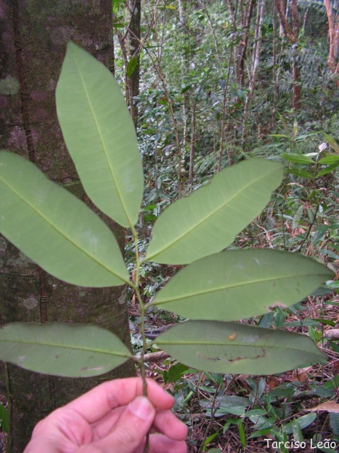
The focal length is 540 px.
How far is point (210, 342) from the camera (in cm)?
38.9
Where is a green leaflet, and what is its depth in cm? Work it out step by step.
Pixel: (100, 136)
Edge pixels: (70, 42), (129, 226)
Size in the image = sqrt((129 - 70)^2 + (226 - 42)^2) = 193 px
True size: about 14.0 cm
Depth = focal length * true size / size in the image = 540 * 14.0 / 193 = 39.2 cm
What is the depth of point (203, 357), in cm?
38.7
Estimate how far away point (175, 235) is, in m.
0.40
